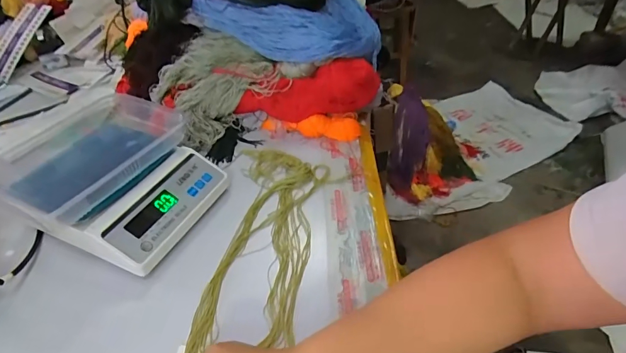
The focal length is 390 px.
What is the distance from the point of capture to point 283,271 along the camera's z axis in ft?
1.596

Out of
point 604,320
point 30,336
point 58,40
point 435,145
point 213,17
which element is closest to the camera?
point 604,320

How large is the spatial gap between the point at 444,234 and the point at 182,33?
98.8cm

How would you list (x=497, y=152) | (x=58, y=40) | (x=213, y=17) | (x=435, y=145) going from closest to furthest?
(x=213, y=17), (x=58, y=40), (x=435, y=145), (x=497, y=152)

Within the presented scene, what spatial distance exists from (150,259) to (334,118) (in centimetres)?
37.5

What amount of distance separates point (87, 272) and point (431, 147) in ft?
3.736

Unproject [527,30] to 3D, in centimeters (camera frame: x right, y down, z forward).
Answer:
(115.3, -78.4, 207.9)

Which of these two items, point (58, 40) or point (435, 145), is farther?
point (435, 145)

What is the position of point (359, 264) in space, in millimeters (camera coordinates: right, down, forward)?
(59, 111, 487)

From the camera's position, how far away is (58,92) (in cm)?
84.7

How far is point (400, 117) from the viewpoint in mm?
1385

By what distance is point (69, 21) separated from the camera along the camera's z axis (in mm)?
1019

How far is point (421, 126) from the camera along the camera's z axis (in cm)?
138.3

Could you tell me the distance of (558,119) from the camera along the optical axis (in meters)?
1.617

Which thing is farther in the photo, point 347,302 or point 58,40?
point 58,40

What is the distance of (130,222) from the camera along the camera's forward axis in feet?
1.624

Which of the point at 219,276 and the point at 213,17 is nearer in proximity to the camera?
the point at 219,276

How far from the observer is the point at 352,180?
1.987 feet

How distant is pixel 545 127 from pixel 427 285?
154.8 cm

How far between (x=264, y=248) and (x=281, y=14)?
0.402 m

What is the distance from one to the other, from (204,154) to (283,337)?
1.206ft

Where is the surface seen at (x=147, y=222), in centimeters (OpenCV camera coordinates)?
(-21.6, 6.0, 50.4)

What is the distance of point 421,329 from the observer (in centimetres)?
32.4
